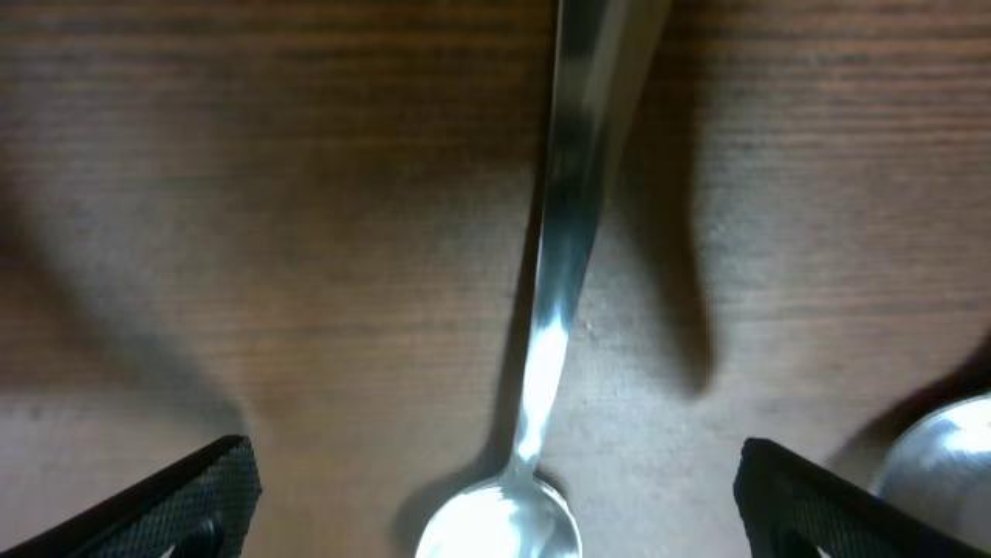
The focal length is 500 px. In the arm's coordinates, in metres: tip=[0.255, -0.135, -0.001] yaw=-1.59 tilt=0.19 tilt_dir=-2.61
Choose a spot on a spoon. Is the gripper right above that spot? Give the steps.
Spoon: at (507, 518)
Going straight down, the gripper lands at: (486, 423)
Gap right in the image ≈ 0.003 m
Gap up in the image ≈ -0.024 m
Image right, in the arm's axes = (cos(yaw), sin(yaw)) = (cos(-1.59), sin(-1.59)) = (-0.019, -1.000)
Image up, in the arm's axes = (-sin(yaw), cos(yaw)) = (1.000, -0.019)
Move = gap right · image right + gap up · image up = 0.003 · (-0.019, -1.000) + (-0.024) · (1.000, -0.019) = (-0.024, -0.003) m
New position = tip + move = (0.255, -0.135) + (-0.024, -0.003) = (0.231, -0.138) m
Length of the move = √((-0.024)² + (-0.003)²) = 0.024 m
Lined up (within 0.02 m)? 0.024 ≥ 0.02, so no
